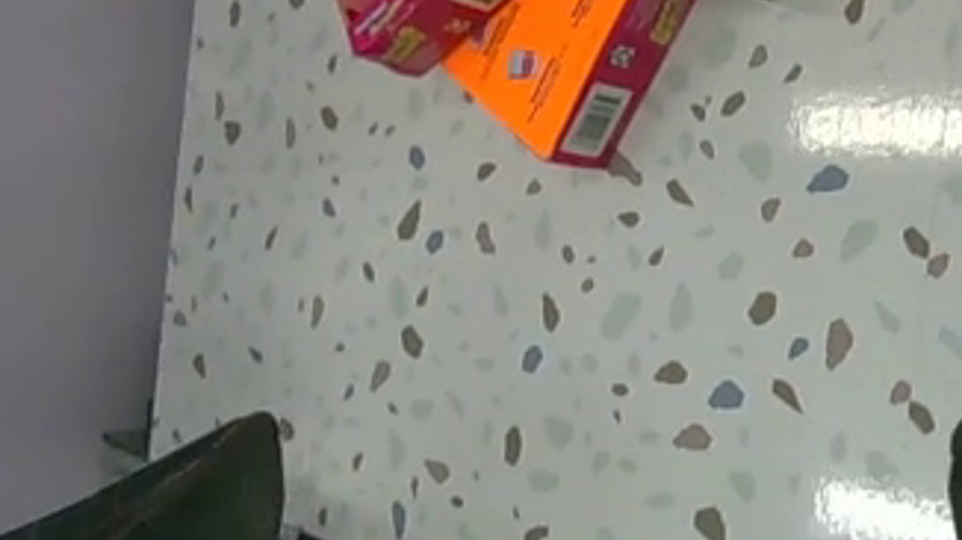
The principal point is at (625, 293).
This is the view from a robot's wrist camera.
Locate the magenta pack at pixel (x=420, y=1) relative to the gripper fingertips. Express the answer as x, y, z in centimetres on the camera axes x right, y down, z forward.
[-9.1, -15.0, 37.6]
